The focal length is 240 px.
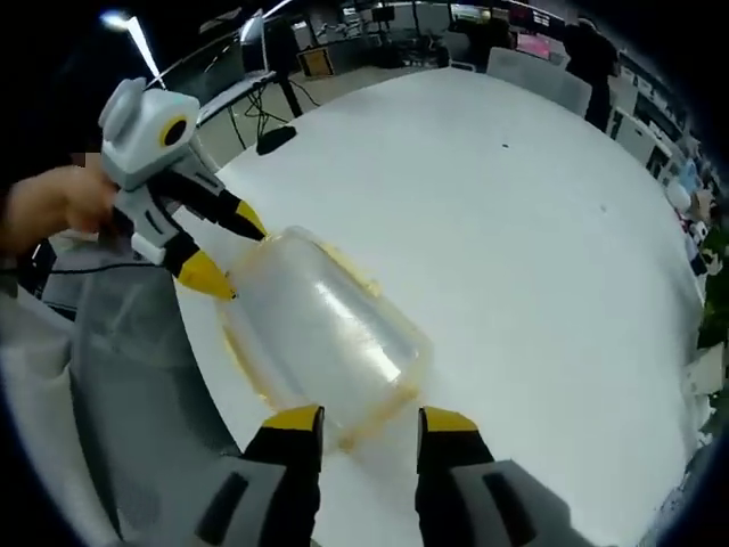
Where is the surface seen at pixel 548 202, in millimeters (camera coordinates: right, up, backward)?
(268, 128, -259)

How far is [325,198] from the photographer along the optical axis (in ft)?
1.058

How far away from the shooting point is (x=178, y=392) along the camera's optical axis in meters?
0.221

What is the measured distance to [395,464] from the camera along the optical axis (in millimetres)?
170

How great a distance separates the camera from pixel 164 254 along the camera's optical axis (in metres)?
0.127

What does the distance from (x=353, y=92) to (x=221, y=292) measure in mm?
713

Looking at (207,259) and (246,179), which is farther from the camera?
(246,179)

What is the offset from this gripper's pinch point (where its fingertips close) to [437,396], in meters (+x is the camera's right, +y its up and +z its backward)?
(0.053, -0.039, -0.064)

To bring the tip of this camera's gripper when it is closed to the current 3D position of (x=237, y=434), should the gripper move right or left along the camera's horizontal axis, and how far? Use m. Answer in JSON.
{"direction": "left", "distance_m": 0.151}

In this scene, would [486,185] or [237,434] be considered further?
[486,185]

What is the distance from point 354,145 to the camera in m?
0.379

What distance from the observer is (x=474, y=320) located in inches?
8.44

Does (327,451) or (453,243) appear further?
(453,243)

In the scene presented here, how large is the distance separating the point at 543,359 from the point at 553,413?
0.058 metres

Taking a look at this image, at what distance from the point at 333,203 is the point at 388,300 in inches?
6.48

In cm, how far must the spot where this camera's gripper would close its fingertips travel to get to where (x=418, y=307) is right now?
11.7

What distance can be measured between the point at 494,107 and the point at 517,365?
1.975 feet

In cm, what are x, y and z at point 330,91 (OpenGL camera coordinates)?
(-41.6, 237.5, -212.9)

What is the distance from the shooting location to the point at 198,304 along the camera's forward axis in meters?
0.285

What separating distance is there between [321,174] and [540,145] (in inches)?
17.28

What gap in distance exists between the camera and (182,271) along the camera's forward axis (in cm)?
13.7

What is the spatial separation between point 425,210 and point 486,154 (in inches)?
7.30

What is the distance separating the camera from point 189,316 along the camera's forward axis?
27.9cm

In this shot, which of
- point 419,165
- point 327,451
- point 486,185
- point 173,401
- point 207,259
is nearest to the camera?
point 207,259

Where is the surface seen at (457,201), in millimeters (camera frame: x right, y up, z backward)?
(119, 115, -282)

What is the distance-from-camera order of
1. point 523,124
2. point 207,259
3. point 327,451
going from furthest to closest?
point 523,124 > point 327,451 > point 207,259

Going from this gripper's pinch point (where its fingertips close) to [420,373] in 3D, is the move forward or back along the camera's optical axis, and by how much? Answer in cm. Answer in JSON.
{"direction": "forward", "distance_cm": 7.6}
